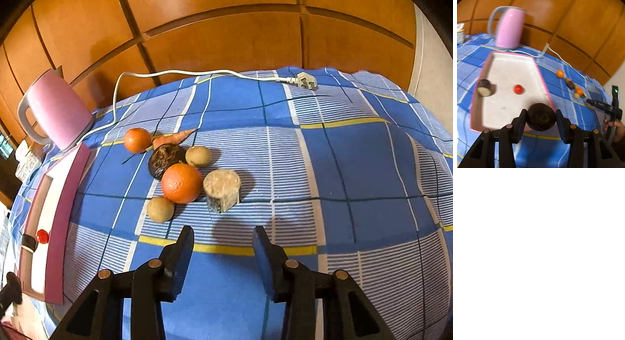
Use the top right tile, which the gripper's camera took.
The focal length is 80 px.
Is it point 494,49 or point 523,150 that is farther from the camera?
point 494,49

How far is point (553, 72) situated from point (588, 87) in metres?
0.275

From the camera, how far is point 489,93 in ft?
0.516

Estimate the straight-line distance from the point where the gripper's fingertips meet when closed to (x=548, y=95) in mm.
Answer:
92

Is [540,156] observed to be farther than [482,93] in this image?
No

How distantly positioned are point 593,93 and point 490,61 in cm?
60.4

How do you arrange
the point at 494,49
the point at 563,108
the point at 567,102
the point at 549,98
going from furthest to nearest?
1. the point at 494,49
2. the point at 567,102
3. the point at 563,108
4. the point at 549,98

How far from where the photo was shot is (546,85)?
29.7cm

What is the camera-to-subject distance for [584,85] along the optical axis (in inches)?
18.44

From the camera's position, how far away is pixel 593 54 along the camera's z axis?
528 millimetres

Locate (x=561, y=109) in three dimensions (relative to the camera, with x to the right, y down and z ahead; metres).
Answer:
(0.066, 0.081, 0.241)

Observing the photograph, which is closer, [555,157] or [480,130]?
[480,130]

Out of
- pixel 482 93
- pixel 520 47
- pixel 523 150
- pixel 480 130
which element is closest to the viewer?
pixel 480 130

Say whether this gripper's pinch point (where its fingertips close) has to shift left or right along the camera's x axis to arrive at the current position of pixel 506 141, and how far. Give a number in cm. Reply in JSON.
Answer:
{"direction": "left", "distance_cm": 2.8}

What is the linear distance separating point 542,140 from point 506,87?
0.168 metres

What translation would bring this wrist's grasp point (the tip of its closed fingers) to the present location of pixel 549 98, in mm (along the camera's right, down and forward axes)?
(24, -6, 82)

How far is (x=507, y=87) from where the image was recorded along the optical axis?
0.211 meters

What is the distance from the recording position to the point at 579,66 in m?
0.616

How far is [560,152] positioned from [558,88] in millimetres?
236

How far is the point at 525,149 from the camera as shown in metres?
0.124

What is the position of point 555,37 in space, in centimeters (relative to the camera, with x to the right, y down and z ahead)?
(10.2, -33.3, 49.4)

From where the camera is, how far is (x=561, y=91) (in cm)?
31.3

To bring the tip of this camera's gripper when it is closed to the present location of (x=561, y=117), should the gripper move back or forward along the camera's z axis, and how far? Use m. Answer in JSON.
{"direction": "back", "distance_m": 0.039}

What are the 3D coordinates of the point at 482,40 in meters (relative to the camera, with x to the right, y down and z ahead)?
(-0.408, -0.316, 0.377)

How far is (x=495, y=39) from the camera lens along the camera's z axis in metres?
0.319

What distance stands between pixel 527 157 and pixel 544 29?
2.080 feet

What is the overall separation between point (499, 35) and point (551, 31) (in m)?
0.343
